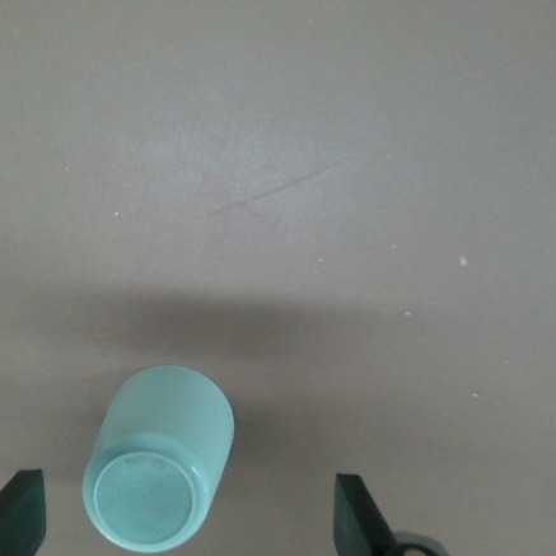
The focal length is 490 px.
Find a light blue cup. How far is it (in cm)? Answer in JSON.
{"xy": [157, 462], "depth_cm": 20.8}
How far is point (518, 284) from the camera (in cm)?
27.9
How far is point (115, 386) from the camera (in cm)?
29.2
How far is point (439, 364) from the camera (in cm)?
28.6
